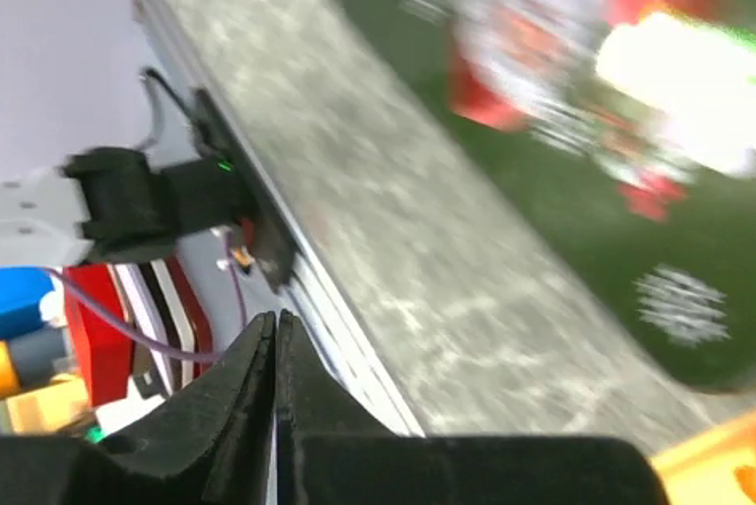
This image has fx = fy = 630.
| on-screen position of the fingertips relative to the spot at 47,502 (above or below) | above |
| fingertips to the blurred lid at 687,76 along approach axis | 15 millimetres |
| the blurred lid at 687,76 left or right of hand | right |
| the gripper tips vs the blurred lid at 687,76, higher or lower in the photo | lower |
